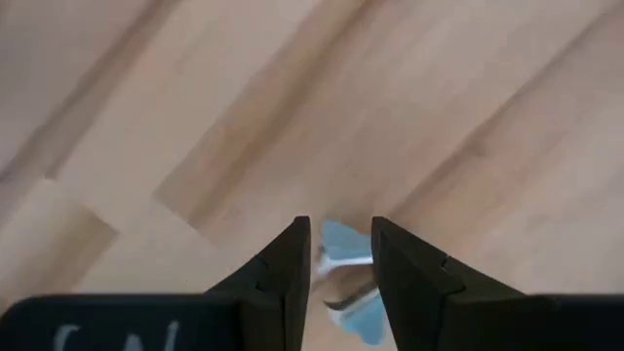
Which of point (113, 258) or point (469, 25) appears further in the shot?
point (113, 258)

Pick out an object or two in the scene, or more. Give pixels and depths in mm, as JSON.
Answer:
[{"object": "pale-blue staple remover", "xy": [365, 320], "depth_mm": 172}]

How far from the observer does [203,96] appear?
0.483ft

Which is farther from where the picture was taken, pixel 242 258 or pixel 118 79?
pixel 242 258

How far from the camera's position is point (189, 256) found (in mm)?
168

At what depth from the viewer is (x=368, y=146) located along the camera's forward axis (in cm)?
15.3

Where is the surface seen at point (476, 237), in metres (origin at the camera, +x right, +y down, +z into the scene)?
(0.085, 0.031, 0.165)

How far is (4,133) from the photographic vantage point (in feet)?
0.497

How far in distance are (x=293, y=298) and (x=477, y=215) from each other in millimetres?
129

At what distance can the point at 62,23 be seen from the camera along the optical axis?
0.139 meters

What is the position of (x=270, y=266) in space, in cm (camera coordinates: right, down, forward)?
(-1.0, 1.9, 6.9)

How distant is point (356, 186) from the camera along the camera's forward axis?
0.158m

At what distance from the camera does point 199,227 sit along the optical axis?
0.538ft

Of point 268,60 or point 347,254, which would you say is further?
point 347,254

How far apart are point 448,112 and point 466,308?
11.7 cm

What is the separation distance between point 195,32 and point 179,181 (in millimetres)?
71

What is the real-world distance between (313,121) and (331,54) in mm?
31

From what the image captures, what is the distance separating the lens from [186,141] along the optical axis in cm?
15.3
